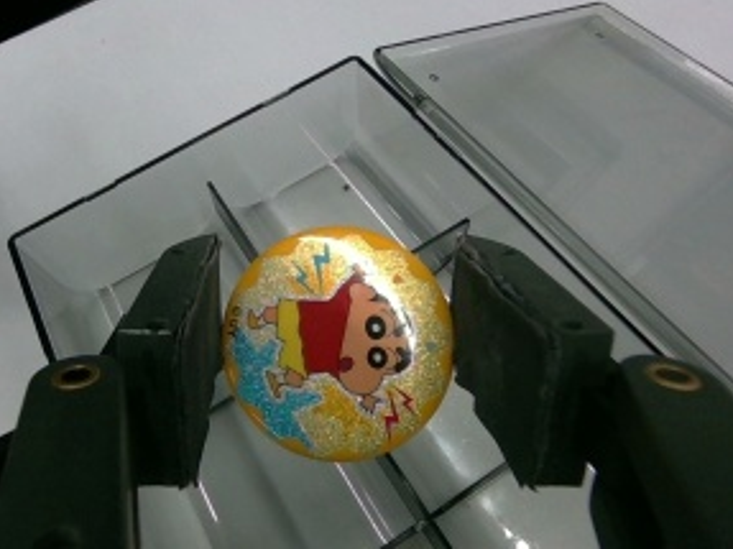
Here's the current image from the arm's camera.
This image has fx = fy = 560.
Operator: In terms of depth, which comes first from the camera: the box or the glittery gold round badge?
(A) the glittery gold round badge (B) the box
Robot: A
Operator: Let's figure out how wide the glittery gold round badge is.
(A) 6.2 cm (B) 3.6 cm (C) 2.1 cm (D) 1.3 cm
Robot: B
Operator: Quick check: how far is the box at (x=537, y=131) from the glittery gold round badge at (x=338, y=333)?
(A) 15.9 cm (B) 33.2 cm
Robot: A
